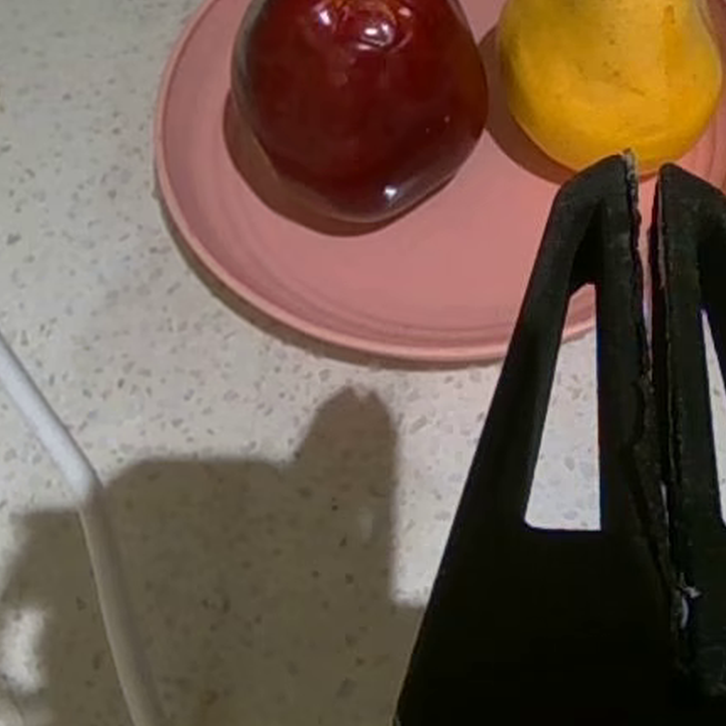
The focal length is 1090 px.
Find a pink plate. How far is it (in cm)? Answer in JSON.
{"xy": [405, 288], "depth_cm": 33.6}
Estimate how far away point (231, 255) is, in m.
0.33
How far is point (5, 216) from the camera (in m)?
0.36
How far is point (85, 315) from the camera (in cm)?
33.7
